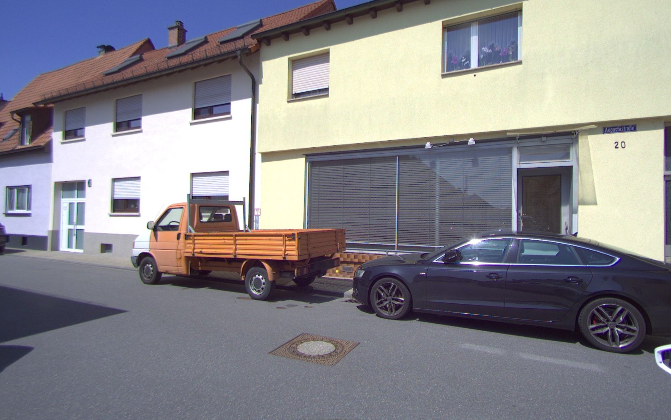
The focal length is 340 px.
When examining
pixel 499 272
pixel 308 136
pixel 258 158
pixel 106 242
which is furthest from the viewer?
pixel 106 242

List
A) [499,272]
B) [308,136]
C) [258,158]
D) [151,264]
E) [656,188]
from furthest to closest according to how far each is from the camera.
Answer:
1. [258,158]
2. [308,136]
3. [151,264]
4. [656,188]
5. [499,272]

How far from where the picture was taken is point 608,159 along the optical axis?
656 centimetres

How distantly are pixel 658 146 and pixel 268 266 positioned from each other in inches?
302

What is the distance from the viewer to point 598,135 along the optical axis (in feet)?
21.8

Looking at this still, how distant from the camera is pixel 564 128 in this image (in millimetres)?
6900

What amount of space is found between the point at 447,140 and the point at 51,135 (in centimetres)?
1706

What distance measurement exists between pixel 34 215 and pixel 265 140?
13422 mm

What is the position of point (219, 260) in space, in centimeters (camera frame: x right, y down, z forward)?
(-257, 100, 748)

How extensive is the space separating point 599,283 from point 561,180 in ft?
12.7

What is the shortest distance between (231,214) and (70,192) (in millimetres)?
11736

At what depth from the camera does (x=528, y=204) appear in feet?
35.0

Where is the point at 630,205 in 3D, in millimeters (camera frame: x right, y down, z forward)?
(5451, -115, 6416)

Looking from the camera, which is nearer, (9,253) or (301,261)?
(301,261)

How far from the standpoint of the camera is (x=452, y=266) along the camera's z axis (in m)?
5.10

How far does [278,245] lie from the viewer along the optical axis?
20.5 feet

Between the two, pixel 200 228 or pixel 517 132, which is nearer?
pixel 517 132

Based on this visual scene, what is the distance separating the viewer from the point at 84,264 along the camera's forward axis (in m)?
11.1

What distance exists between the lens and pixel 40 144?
15.1m

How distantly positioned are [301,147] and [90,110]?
10414mm

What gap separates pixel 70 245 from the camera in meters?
14.9

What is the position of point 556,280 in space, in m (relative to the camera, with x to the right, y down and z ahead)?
(2.82, 0.84, 4.43)

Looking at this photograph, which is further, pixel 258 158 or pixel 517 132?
pixel 258 158
